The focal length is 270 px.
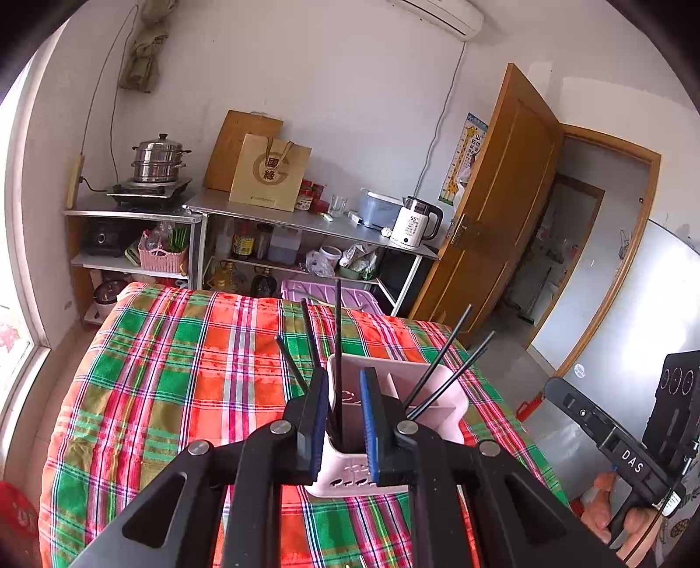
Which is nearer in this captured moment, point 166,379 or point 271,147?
point 166,379

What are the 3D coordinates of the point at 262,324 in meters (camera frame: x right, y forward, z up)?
(-0.153, 0.469, -0.035)

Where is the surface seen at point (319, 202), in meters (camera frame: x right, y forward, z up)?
(-0.147, 1.348, 0.550)

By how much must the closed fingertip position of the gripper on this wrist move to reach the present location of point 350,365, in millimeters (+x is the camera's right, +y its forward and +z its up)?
(4, 135, -26)

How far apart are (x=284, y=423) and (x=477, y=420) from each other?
452 mm

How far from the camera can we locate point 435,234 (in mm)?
1225

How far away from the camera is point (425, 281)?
1.443 m

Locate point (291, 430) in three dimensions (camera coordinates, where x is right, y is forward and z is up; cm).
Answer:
(-1.9, 8.5, -4.3)

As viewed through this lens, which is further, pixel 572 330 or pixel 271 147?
pixel 572 330

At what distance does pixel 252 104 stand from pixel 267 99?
0.082 m

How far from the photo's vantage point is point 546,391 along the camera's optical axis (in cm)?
15.6

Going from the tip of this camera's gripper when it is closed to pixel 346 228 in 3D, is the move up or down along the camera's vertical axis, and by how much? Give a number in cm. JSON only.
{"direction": "up", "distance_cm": 39.7}

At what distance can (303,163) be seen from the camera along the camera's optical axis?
1.079 metres

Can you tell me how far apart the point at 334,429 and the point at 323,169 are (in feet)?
4.701

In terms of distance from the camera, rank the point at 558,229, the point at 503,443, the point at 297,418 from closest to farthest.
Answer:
the point at 297,418, the point at 503,443, the point at 558,229

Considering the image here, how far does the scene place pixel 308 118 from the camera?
46.13 inches

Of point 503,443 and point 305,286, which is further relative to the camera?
point 305,286

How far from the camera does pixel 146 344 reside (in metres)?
0.328

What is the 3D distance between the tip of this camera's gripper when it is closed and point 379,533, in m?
0.240

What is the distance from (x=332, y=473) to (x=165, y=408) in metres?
0.218

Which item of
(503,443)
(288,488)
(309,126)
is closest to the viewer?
(288,488)

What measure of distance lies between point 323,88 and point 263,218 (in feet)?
2.808

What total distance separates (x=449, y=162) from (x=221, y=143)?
138.6 centimetres

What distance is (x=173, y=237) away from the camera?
941 millimetres

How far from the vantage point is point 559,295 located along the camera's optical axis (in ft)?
7.195

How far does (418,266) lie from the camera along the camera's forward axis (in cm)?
136.2

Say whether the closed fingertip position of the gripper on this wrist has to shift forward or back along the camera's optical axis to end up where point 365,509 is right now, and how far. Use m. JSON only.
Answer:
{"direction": "forward", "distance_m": 0.112}
